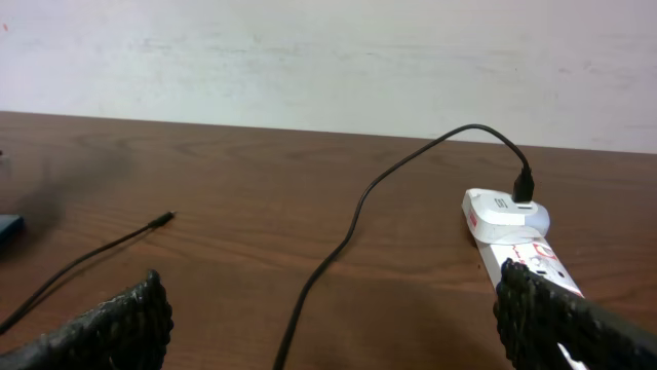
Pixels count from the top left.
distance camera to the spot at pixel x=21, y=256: 341mm
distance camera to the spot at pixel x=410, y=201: 432mm
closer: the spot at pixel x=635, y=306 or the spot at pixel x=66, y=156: The spot at pixel x=635, y=306
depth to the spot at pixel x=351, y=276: 321mm
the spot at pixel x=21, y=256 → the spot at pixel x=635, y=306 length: 594mm
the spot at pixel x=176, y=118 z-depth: 652mm
